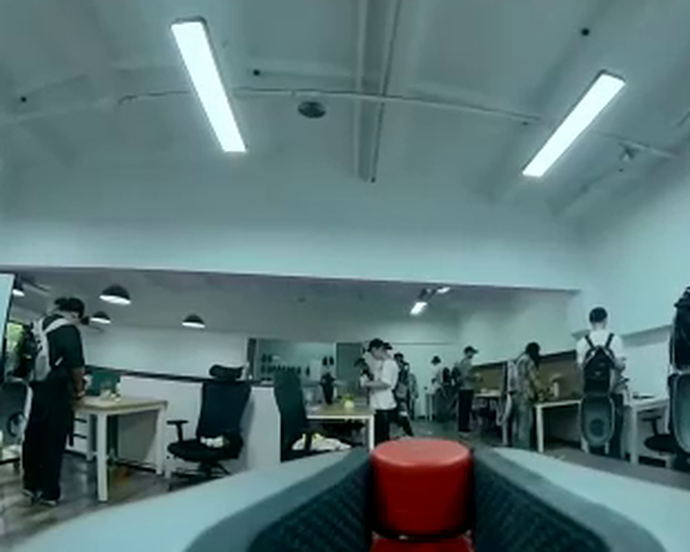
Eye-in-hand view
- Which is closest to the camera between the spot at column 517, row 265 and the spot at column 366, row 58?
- the spot at column 366, row 58
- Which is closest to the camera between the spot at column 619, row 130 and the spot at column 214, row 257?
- the spot at column 619, row 130
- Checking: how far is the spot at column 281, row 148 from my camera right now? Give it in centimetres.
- roughly 379 centimetres
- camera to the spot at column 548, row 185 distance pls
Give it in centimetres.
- roughly 354 centimetres
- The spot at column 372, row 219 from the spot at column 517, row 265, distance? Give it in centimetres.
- roughly 180 centimetres
